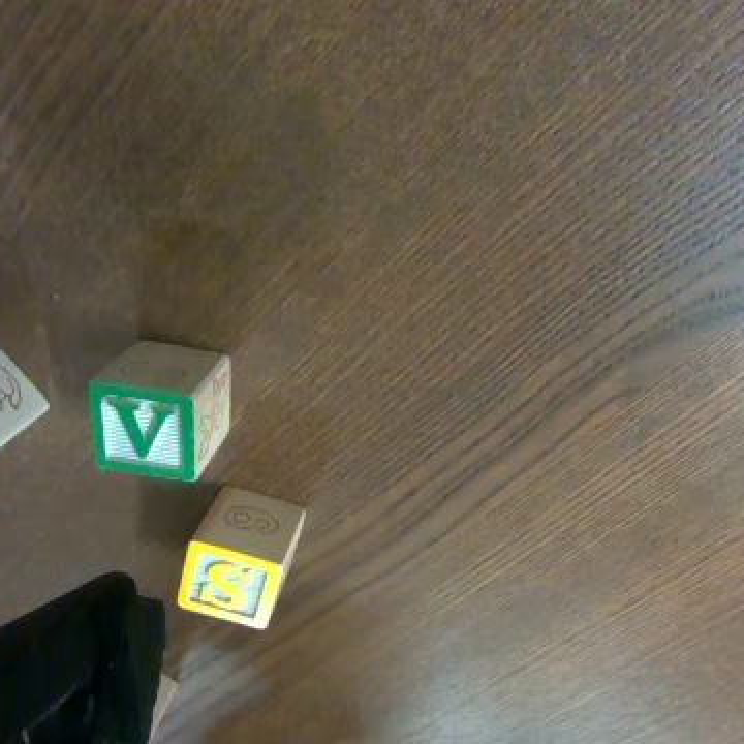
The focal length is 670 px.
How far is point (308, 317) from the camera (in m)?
0.208
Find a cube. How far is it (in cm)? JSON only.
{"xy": [242, 546], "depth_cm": 21.4}
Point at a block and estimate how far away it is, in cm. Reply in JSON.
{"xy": [160, 393], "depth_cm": 18.7}
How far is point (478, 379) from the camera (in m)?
0.216
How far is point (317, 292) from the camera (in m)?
0.205
